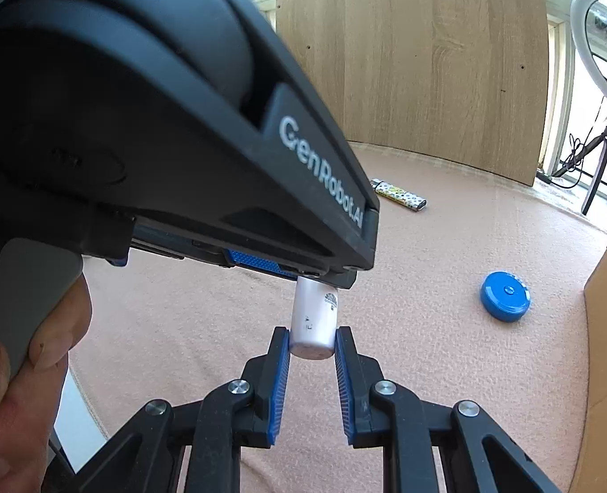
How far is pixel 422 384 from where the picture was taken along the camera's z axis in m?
0.154

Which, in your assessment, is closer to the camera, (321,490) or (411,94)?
(321,490)

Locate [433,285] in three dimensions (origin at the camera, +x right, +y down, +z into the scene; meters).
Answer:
(0.113, 0.032, 0.218)

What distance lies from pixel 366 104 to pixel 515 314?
0.434 m

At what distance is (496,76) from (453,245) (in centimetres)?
31.7

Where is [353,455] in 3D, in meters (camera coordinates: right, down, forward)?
(0.029, 0.123, 0.125)

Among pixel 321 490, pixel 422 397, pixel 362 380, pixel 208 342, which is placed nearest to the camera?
pixel 362 380

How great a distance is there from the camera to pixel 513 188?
0.336m

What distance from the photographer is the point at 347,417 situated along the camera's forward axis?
2.53 inches

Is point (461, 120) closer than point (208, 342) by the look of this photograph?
No

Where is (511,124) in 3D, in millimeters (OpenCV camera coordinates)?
(331, -206, 317)

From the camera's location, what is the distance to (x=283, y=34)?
46.7 cm

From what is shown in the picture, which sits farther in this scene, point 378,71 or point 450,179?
point 378,71

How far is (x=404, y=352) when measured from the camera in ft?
0.577

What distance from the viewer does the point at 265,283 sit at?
9.65 inches

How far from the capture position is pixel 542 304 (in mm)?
177

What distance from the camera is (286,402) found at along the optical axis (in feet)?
0.522

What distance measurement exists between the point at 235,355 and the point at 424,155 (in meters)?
0.435

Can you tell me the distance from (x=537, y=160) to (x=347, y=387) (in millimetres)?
478

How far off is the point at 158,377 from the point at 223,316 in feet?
0.254

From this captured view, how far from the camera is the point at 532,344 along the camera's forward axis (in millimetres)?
153

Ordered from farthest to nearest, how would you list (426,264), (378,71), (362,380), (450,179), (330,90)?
(330,90) > (378,71) > (450,179) > (426,264) > (362,380)

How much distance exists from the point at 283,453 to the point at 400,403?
0.376 feet
